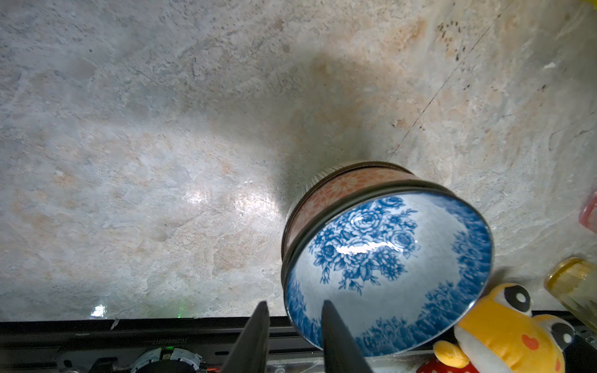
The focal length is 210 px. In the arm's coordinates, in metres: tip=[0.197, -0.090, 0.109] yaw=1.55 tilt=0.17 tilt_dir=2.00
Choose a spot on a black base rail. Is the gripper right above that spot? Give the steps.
Black base rail: at (96, 333)
Spot straight below the gripper: (287, 282)
Offset right in the image ~ -0.181 m
Offset up in the image ~ -0.118 m
Image right, in the arm's axes = (cos(yaw), sin(yaw)) = (cos(1.55), sin(1.55)) = (0.021, 1.000)
Image up, in the arm's axes = (-sin(yaw), cos(yaw)) = (-1.000, 0.021)
Move = offset right * image right + offset up * image up = -0.181 * (0.021, 1.000) + (-0.118) * (-1.000, 0.021) = (0.114, -0.183) m
New position = tip + move = (0.197, -0.090) + (0.114, -0.183) = (0.311, -0.273) m
Distance to move = sqrt(0.114**2 + (-0.183)**2) = 0.216 m
Lined up (within 0.02 m)? 0.216 >= 0.02, so no
